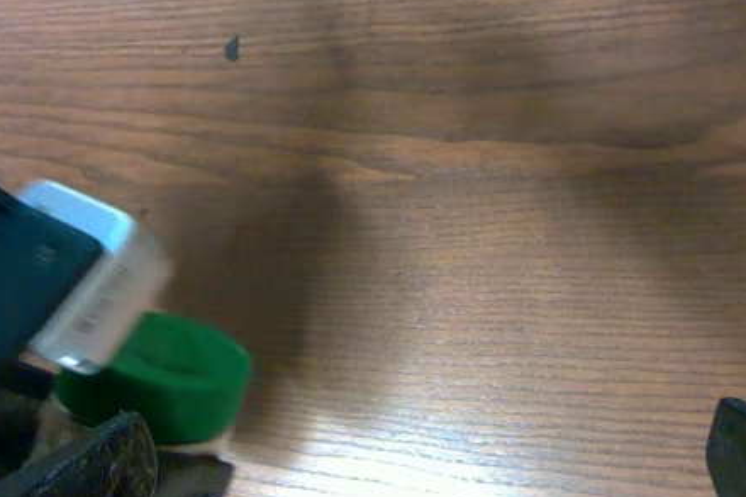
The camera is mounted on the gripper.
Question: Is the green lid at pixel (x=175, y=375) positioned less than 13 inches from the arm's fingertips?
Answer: Yes

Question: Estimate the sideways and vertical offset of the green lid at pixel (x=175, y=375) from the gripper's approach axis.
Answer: 3.5 inches left and 2.0 inches down

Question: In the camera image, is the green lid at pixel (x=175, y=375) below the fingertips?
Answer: No

